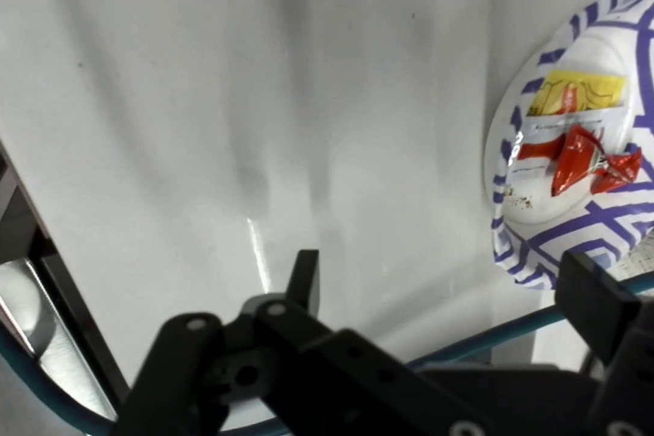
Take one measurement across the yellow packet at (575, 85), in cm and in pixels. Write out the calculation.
Physical size ≈ 1.9 cm
Endpoints: (574, 71), (577, 110)
Apparent size = √((577 - 574)² + (110 - 71)²) = 39 px
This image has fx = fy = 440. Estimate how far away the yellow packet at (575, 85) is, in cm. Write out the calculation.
Distance = focal length × physical size / apparent size = 440 × 1.9 / 39 = 21.4 cm
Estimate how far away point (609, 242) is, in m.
0.247
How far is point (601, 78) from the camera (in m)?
0.222
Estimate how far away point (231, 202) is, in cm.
17.1
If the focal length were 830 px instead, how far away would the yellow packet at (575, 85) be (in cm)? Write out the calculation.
Distance = focal length × physical size / apparent size = 830 × 1.9 / 39 = 40.4 cm
